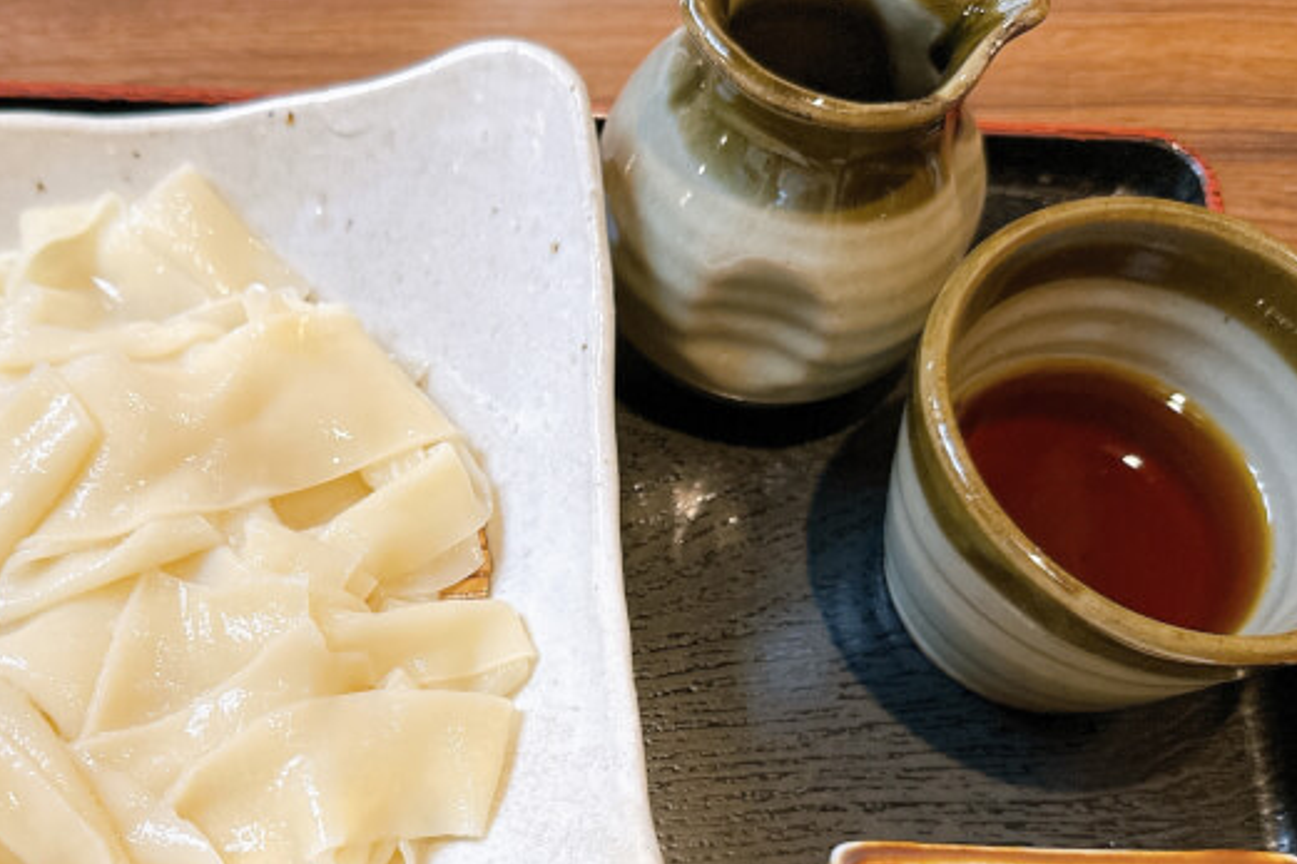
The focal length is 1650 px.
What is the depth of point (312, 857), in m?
0.260
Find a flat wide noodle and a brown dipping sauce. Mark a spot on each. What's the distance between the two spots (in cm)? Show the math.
Flat wide noodle: at (75, 618), depth: about 27.7 cm
Brown dipping sauce: at (1126, 489), depth: about 29.2 cm
Offset across the image: about 18.4 cm
Depth offset = 29.2 - 27.7 = 1.5 cm
Straight-line distance = sqrt(offset across the image^2 + depth offset^2) = sqrt(18.4^2 + 1.5^2) = 18.5 cm
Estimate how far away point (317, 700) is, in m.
0.268
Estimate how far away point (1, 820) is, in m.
0.259
